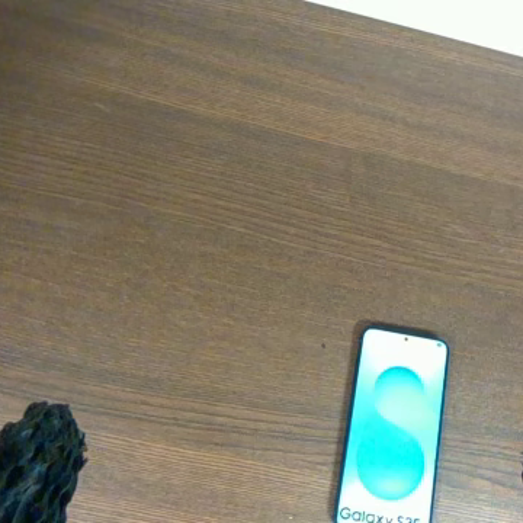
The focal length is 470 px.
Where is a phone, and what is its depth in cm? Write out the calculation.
Position in the image: (400, 379)
Opposite edges: (349, 423), (439, 432)
Apparent span = √((439 − 349)² + (432 − 423)²) = 90 px
Actual span ≈ 7.4 cm
Depth = focal length × actual span / apparent span = 470 × 7.4 / 90 = 38.6 cm
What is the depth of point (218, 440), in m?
0.367
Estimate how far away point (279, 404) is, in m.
0.379
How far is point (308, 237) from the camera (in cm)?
41.4
